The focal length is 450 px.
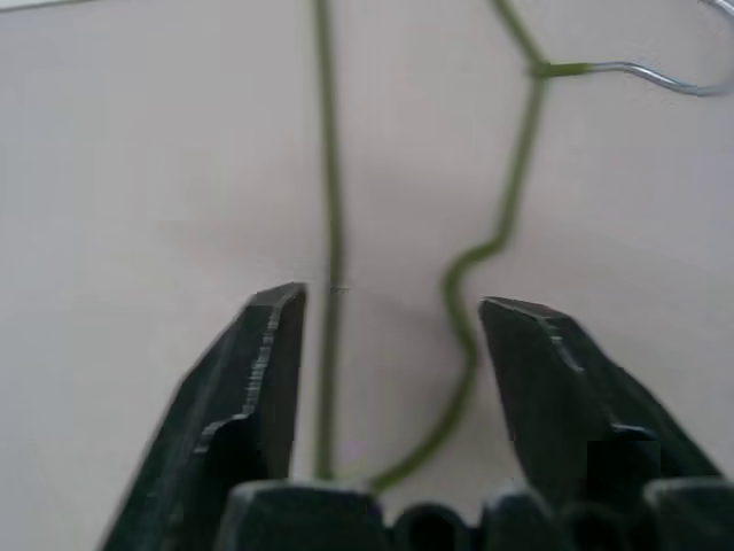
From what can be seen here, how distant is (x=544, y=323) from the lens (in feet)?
0.253

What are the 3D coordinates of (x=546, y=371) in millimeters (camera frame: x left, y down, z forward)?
(-30, 16, 73)

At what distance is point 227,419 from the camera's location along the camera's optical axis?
0.060 meters

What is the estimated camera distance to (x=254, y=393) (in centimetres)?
6.3

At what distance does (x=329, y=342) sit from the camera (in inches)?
5.93

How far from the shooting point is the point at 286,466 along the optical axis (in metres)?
0.075

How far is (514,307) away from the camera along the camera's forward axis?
0.091 meters

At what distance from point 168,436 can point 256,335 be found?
19mm

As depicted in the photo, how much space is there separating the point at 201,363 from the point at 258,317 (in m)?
0.012

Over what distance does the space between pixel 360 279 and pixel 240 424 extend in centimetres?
10.2

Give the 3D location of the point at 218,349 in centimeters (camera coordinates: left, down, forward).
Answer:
(2.2, 1.2, 7.0)

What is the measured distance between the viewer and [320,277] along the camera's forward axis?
0.159 m

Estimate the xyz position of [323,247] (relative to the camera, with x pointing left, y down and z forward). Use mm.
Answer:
(14, -10, 163)

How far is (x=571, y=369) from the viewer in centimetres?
6.8

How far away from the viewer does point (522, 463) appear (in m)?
0.081
